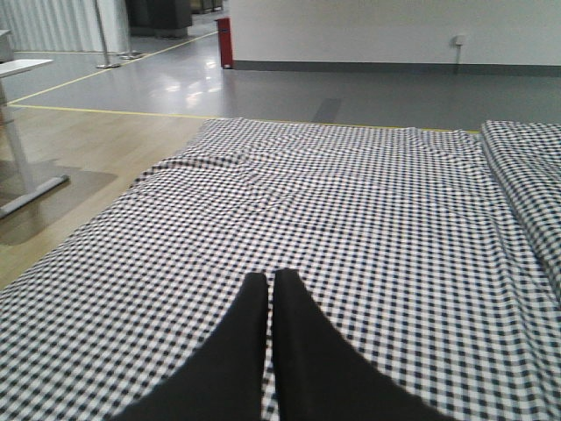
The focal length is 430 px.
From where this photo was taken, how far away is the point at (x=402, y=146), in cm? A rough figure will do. 144 cm
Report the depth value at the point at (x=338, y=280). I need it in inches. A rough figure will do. 32 in
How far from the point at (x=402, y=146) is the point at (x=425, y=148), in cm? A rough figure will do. 7 cm
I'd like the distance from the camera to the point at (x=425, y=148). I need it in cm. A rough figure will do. 141 cm
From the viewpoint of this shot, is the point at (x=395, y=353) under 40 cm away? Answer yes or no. no
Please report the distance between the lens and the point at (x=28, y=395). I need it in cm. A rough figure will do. 63 cm
